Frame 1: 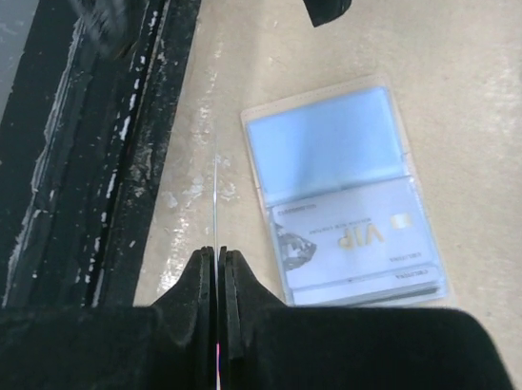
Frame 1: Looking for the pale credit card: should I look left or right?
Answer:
right
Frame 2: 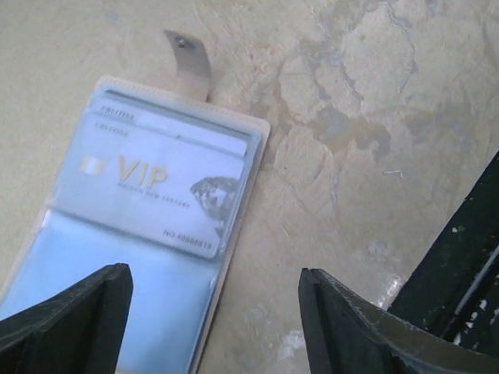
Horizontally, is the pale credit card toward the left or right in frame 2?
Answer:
left
